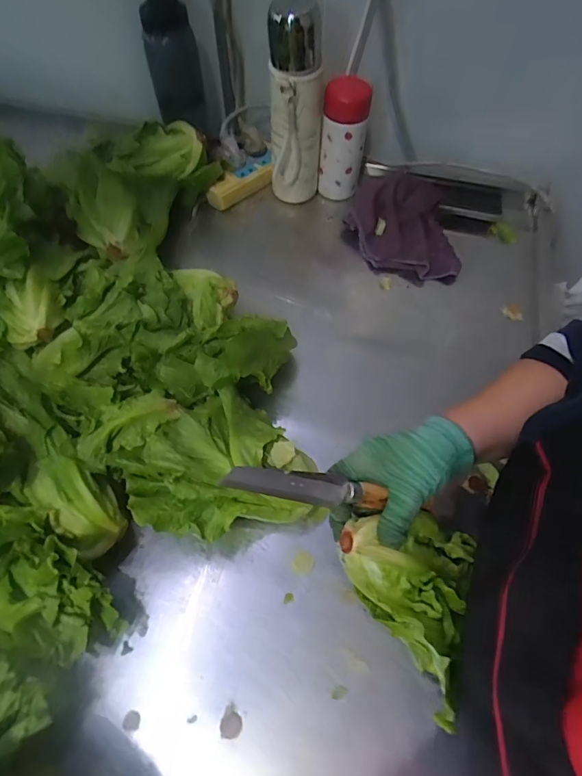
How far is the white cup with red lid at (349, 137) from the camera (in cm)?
67.9
